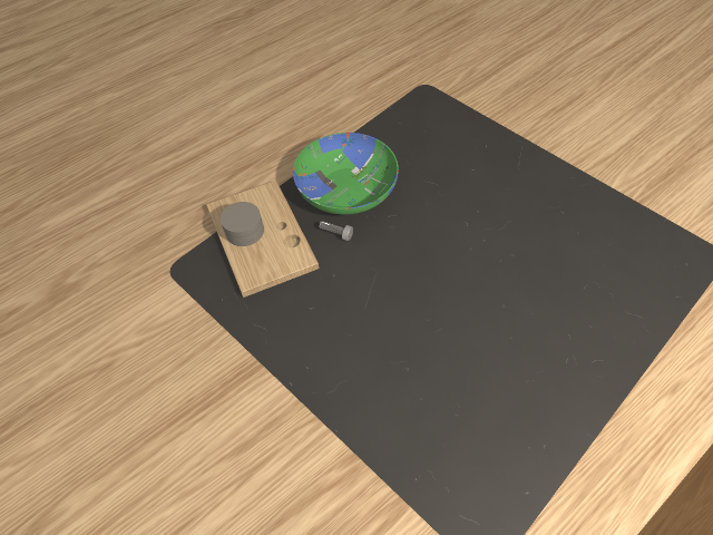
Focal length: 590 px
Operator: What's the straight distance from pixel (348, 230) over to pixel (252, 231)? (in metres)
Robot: 0.10 metres
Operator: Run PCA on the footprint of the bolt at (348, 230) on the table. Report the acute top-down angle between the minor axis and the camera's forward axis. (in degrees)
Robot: 24 deg
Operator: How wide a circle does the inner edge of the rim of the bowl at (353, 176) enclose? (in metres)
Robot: 0.11 metres
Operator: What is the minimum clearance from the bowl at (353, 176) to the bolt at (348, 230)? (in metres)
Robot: 0.01 metres
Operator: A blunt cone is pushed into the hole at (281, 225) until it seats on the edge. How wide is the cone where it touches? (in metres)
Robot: 0.01 metres
